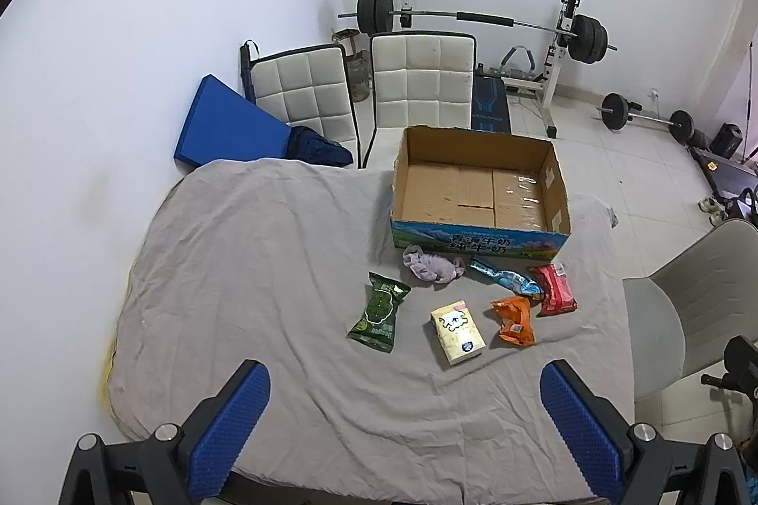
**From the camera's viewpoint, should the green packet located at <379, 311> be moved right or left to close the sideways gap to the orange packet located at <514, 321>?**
Right

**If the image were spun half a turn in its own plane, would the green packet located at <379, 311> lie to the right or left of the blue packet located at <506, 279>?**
Right

